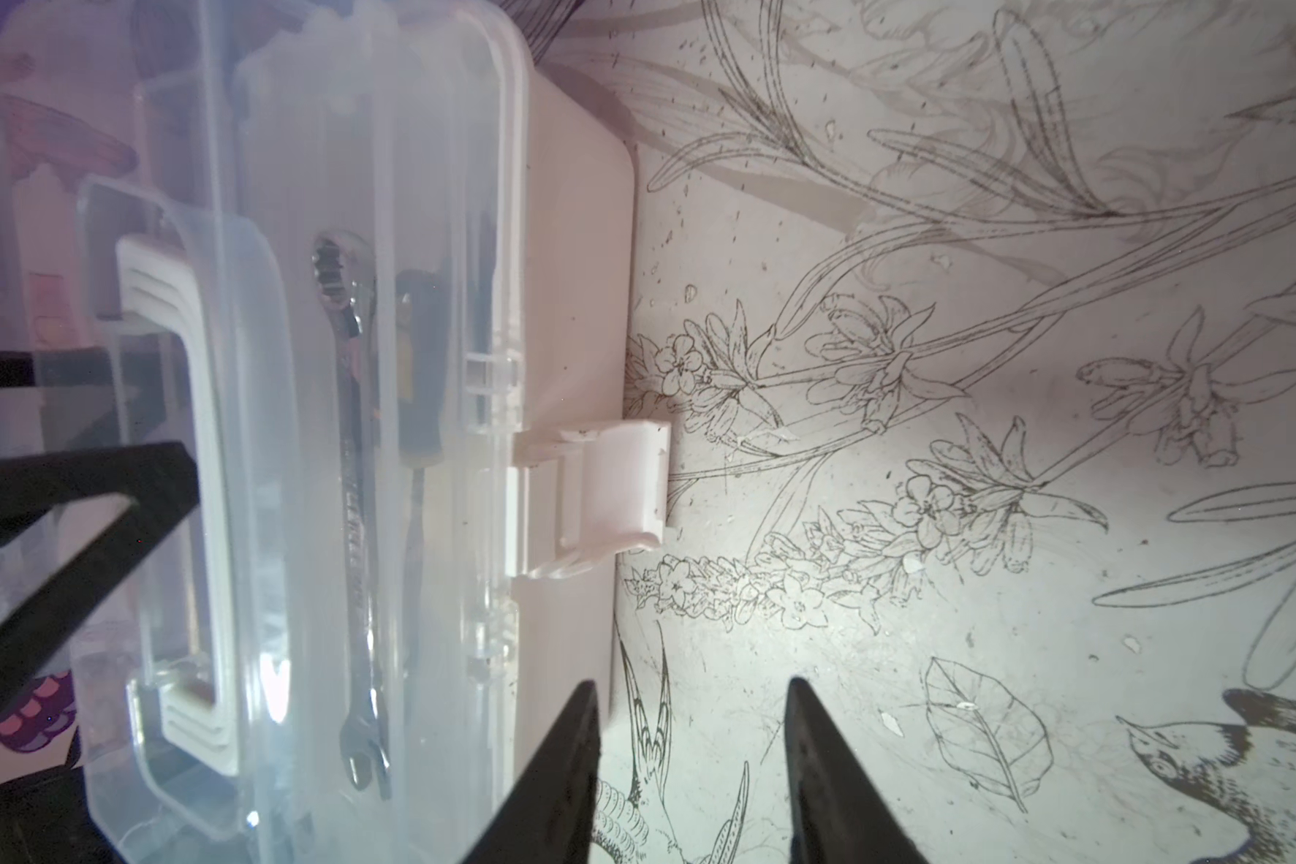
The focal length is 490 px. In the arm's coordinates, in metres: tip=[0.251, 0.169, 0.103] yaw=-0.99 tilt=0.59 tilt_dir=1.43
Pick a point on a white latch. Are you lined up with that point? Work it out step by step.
White latch: at (601, 458)
Going straight down, the gripper lands at: (810, 557)
Gap right in the picture ≈ -0.064 m
Gap up in the picture ≈ 0.035 m
Picture right, in the arm's axes = (cos(yaw), sin(yaw)) = (cos(-0.99), sin(-0.99)) = (0.549, -0.836)
Picture up, in the arm's axes = (-sin(yaw), cos(yaw)) = (0.836, 0.549)
Move = gap right * picture right + gap up * picture up = -0.064 * (0.549, -0.836) + 0.035 * (0.836, 0.549) = (-0.006, 0.073) m
Target = tip + move = (0.251, 0.169) + (-0.006, 0.073) = (0.245, 0.242) m
Distance to move = sqrt((-0.006)^2 + 0.073^2) = 0.073 m
Lined up (within 0.02 m)? 0.073 >= 0.02, so no
